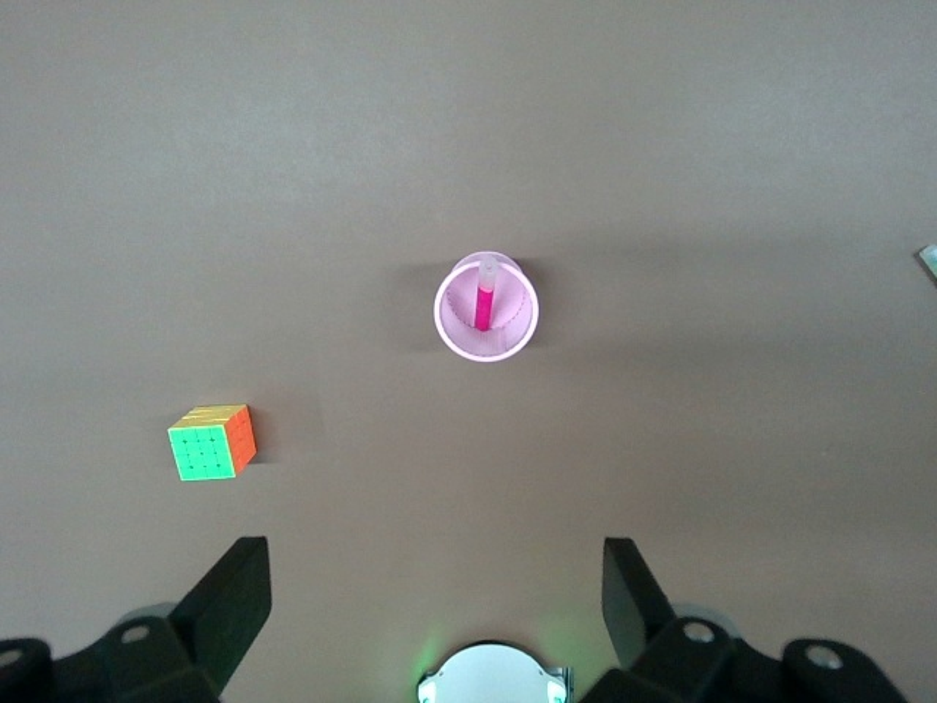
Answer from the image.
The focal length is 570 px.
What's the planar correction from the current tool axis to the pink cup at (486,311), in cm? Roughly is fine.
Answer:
The gripper should go 2cm to the right and 7cm up.
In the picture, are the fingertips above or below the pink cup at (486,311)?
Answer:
The fingertips appear below the pink cup at (486,311) in the picture.
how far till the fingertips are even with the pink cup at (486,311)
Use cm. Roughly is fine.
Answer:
39cm more.
